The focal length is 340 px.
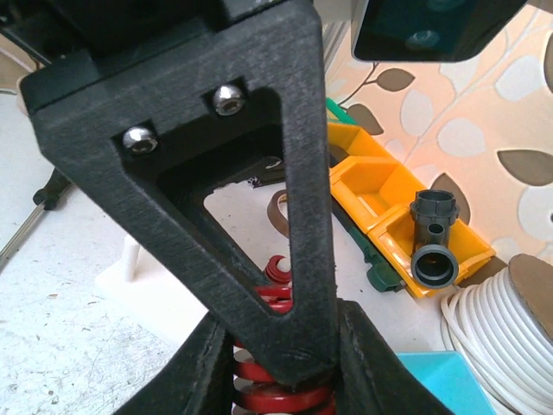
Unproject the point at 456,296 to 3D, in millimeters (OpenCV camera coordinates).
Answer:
(263, 129, 479)

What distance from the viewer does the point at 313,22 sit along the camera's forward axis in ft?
0.207

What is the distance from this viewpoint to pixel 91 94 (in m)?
0.063

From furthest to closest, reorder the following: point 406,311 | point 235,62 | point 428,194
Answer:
point 428,194 > point 406,311 > point 235,62

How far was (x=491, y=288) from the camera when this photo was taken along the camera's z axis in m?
0.428

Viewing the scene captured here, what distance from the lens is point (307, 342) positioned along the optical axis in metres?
0.076

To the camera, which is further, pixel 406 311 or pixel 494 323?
pixel 406 311

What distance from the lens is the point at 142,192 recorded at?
0.069 meters

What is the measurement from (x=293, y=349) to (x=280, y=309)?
0.010 m

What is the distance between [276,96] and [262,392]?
7.0 cm

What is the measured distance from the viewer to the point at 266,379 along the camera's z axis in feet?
0.269

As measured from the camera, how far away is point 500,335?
1.280 feet

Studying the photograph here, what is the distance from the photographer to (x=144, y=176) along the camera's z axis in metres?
0.073

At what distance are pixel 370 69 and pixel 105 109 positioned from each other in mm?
719

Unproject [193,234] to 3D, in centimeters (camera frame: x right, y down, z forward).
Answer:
(-1.7, 0.6, 7.3)

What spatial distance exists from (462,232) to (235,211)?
0.383 m

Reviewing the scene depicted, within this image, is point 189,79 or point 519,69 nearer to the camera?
point 189,79

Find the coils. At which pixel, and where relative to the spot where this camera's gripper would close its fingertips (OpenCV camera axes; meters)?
(281, 393), offset (0.001, 0.013, -0.014)
